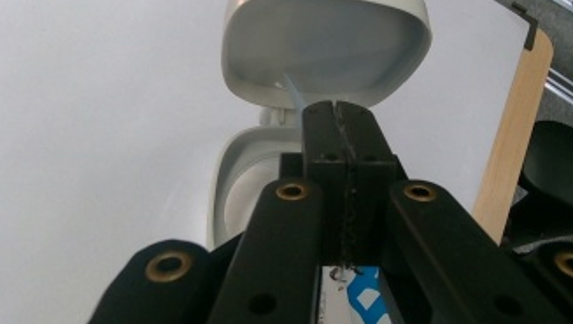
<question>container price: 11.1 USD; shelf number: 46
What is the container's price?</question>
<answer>11.1 USD</answer>
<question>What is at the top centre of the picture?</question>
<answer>An open whitish lid</answer>
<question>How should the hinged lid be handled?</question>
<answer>Move it gently around its hinge and don't force it, so the hinge doesn't snap.</answer>
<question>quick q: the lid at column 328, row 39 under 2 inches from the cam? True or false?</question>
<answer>false</answer>
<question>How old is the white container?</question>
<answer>The photo can't show how old the container is.</answer>
